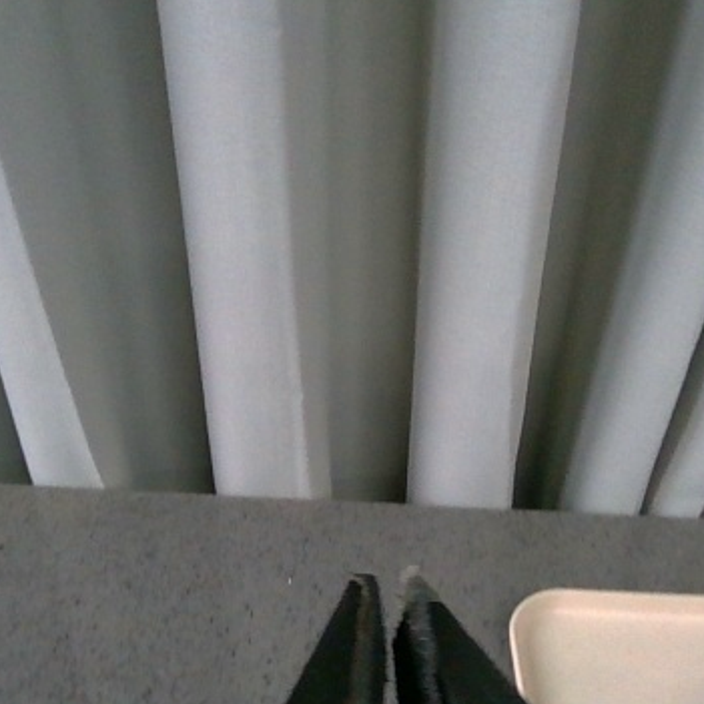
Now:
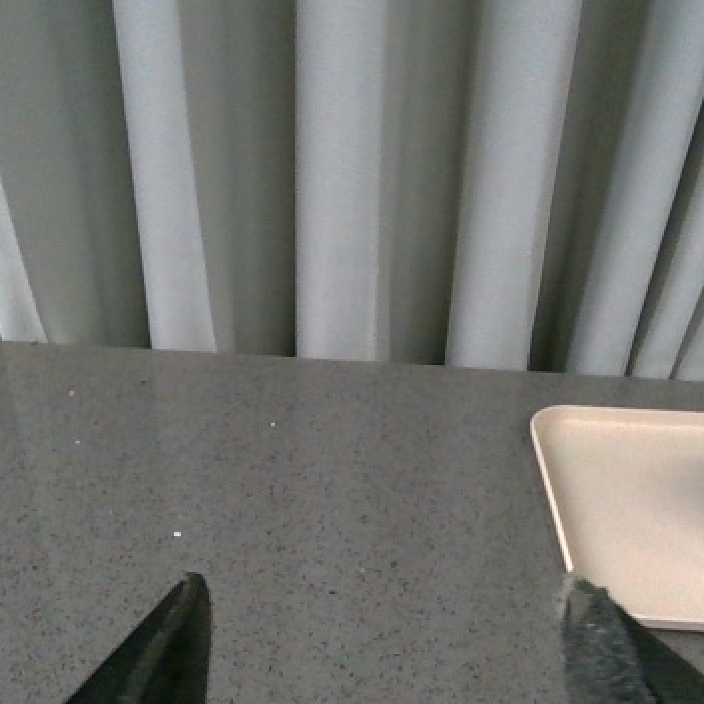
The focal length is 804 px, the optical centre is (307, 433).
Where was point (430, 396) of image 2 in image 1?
[379, 559]
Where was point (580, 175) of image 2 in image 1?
[579, 263]
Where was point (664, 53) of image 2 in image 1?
[700, 106]
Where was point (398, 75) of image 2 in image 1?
[312, 141]
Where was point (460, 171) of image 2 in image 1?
[412, 260]
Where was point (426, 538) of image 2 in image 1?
out of view
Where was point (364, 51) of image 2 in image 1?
[257, 111]
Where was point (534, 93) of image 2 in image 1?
[509, 165]
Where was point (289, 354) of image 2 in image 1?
[204, 484]
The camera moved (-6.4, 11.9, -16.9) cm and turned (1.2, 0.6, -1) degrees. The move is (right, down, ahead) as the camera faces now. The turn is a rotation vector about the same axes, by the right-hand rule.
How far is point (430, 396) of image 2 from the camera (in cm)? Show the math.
Same point in image 1: (379, 559)
Lens distortion: small
Without the rotation = (379, 559) rotated by (-1.2, -0.6, 1) degrees = (368, 577)
Disparity in y = 577 - 396 = 181 px
Pixels from centre = 577 - 433 = 144 px
Depth = (focal length · move down - pixels from centre · move ahead) / disparity = (804 · 11.9 - 144 · (-16.9)) / 181 = (9567.6 - (-2433.6)) / 181 = 12001.2 / 181 = 66.3 cm
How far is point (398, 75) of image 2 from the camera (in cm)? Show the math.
Same point in image 1: (312, 141)
Lens distortion: small
Without the rotation = (312, 141) rotated by (-1.2, -0.6, 1) degrees = (308, 160)
Disparity in x = 308 - 398 = -90 px
Pixels from centre = 308 - 307 = 1 px
Depth = (focal length · move right - pixels from centre · move ahead) / disparity = (804 · (-6.4) - 1 · (-16.9)) / (-90) = (-5145.6 - (-16.9)) / (-90) = -5128.7 / (-90) = 57.0 cm
